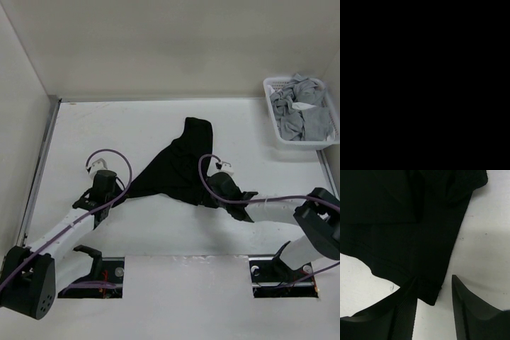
Q1. Which way is the black fabric at (386,215) from the gripper, left or right?
A1. Left.

Q2. What depth would a depth sensor at the camera report for the black fabric at (386,215), in cm?
A2. Around 16.1 centimeters.

